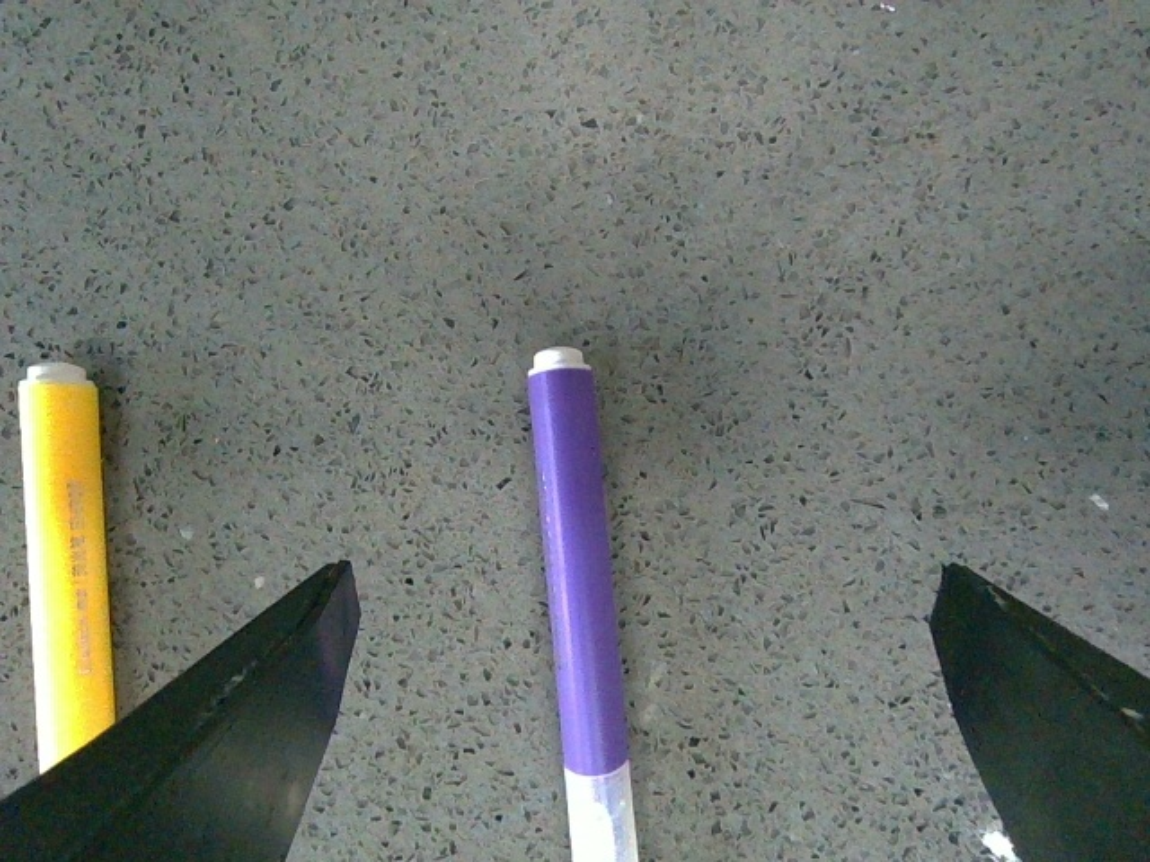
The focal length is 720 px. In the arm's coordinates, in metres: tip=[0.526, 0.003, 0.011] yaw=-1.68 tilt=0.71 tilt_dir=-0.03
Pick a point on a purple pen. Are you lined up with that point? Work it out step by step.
Purple pen: at (579, 582)
Going straight down, the gripper lands at: (625, 584)
Gap right in the image ≈ -0.011 m
Gap up in the image ≈ 0.001 m
Image right, in the arm's axes = (cos(yaw), sin(yaw)) = (cos(-1.68), sin(-1.68)) = (-0.109, -0.994)
Image up, in the arm's axes = (-sin(yaw), cos(yaw)) = (0.994, -0.109)
Move = gap right * image right + gap up * image up = -0.011 * (-0.109, -0.994) + 0.001 * (0.994, -0.109) = (0.002, 0.011) m
Target = tip + move = (0.526, 0.003) + (0.002, 0.011) = (0.528, 0.014) m
Distance to move = sqrt(0.002^2 + 0.011^2) = 0.011 m
Lined up (within 0.02 m)? 0.011 < 0.02, so yes
